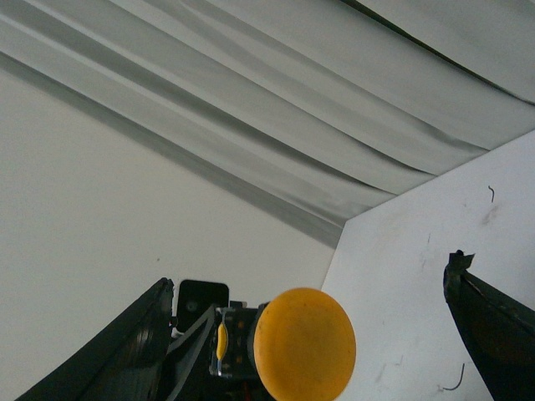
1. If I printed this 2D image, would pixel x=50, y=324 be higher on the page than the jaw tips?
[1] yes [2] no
2
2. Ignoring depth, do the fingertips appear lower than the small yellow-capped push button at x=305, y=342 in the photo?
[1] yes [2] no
2
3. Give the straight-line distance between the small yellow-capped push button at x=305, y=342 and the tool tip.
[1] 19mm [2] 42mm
1
